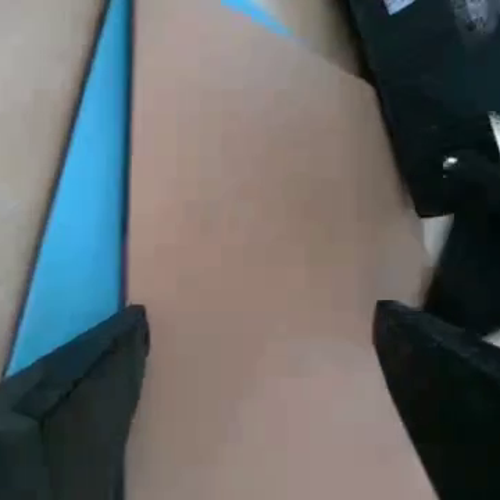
Quick check: fingertips to the plain brown cover located at 274,234, along the approach axis, how far, in centimetres?

5.9 cm

sideways offset the plain brown cover located at 274,234 vs gripper
In centimetres, please.

0.9 cm right

